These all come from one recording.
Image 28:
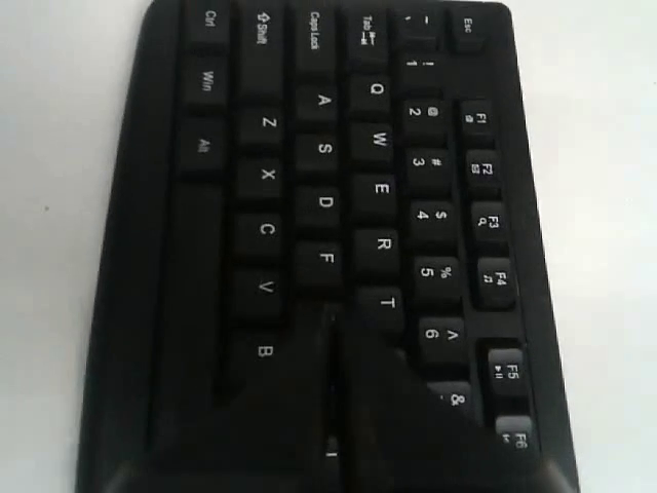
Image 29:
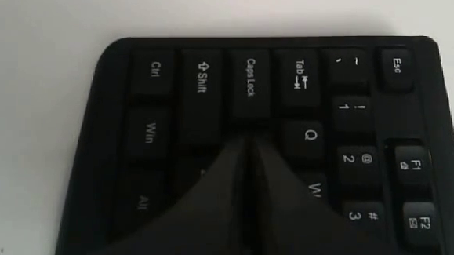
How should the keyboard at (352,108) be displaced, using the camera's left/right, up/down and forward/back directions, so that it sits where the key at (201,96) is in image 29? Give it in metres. left: 0.057 m, up: 0.005 m, forward: 0.001 m
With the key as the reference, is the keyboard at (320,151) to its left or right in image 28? right
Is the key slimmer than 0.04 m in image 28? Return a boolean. true
